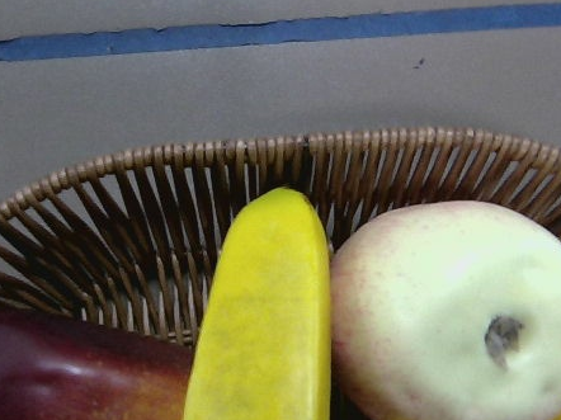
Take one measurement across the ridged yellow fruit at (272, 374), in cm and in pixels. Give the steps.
Real span ≈ 3.7 cm
Opposite edges: (192, 370), (328, 377)
Apparent span = √((328 − 192)² + (377 − 370)²) = 136 px
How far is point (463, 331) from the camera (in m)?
0.159
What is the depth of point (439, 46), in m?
0.246
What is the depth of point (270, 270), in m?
0.160
